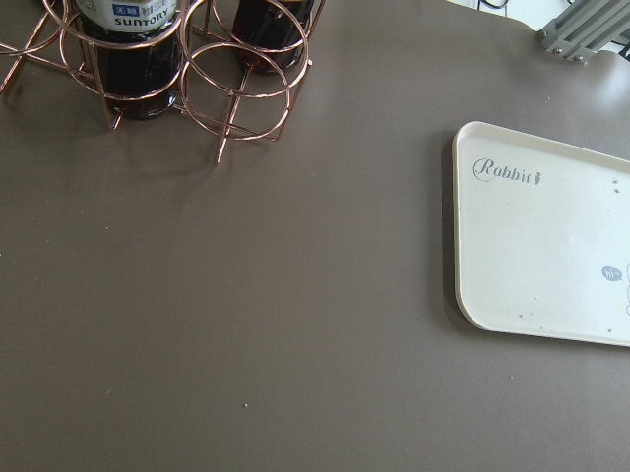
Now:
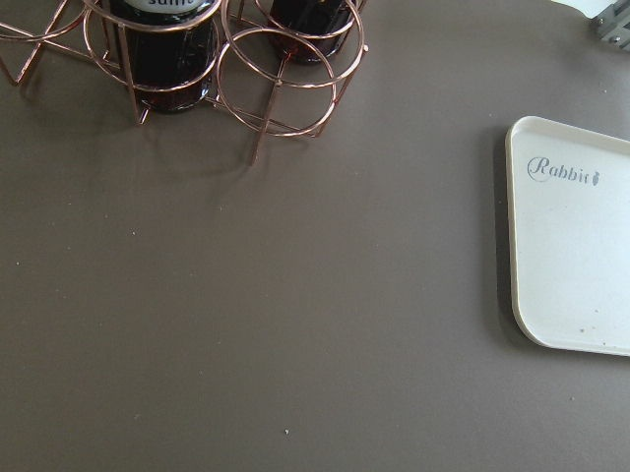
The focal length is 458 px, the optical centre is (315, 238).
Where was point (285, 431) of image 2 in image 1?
[245, 405]
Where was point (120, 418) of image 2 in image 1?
[93, 393]
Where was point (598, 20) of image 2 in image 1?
[542, 33]
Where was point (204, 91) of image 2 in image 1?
[171, 99]
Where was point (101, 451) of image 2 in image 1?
[76, 423]
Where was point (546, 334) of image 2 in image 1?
[487, 319]
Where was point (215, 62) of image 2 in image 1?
[179, 74]
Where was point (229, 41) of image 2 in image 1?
[188, 58]
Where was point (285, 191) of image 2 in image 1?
[247, 190]
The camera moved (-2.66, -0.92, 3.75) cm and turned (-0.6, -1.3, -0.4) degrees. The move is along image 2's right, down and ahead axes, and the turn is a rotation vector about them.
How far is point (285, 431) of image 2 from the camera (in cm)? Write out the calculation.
Match in image 1: (245, 405)
Lens distortion: small
Without the rotation = (245, 405) rotated by (0.6, 1.3, 0.4) degrees = (255, 399)
Parallax in y = 399 - 431 = -32 px
Pixels from centre = 399 - 238 = 161 px
Depth = (focal length * move down - pixels from centre * move ahead) / parallax = (458 * (-0.92) - 161 * 3.75) / (-32) = (-421.36 - 603.75) / (-32) = -1025.11 / (-32) = 32.0 cm
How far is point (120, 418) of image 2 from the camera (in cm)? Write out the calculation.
Match in image 1: (93, 393)
Lens distortion: small
Without the rotation = (93, 393) rotated by (0.6, 1.3, 0.4) degrees = (105, 385)
Parallax in y = 385 - 418 = -33 px
Pixels from centre = 385 - 238 = 147 px
Depth = (focal length * move down - pixels from centre * move ahead) / parallax = (458 * (-0.92) - 147 * 3.75) / (-33) = (-421.36 - 551.25) / (-33) = -972.61 / (-33) = 29.5 cm
